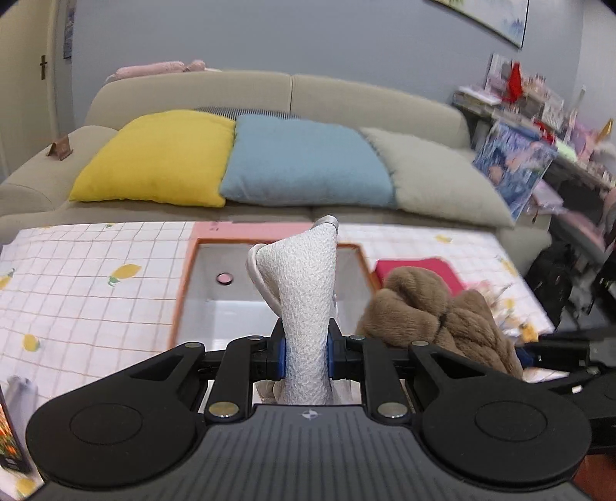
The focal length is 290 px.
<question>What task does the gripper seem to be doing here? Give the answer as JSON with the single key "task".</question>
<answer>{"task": "moving a white cloth at an open box on the table"}</answer>
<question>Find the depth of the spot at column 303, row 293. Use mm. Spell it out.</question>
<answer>one hundred nineteen millimetres</answer>
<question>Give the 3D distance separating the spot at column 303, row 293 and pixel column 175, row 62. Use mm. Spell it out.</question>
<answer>one thousand four hundred fifty-six millimetres</answer>
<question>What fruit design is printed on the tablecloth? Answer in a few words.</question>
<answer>yellow lemons</answer>
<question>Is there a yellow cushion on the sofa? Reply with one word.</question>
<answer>Yes</answer>
